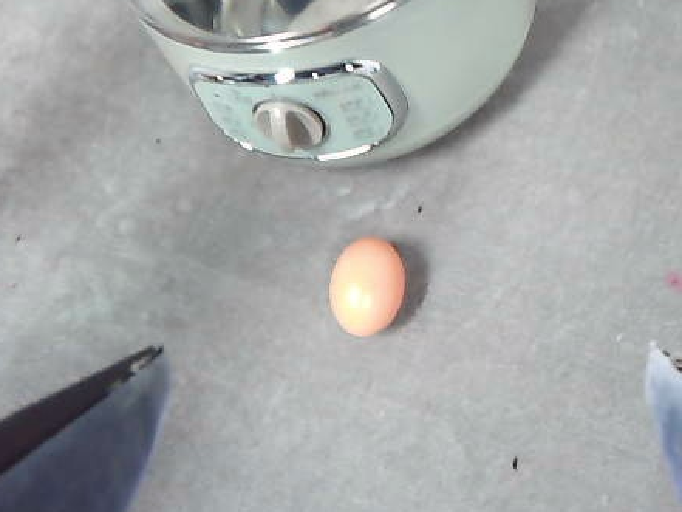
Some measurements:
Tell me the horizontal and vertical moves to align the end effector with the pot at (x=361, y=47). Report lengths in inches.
1.2 to the left, then 1.3 up
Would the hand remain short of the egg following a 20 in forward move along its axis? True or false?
False
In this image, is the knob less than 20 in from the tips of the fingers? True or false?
True
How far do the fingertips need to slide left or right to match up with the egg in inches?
1.2 to the left
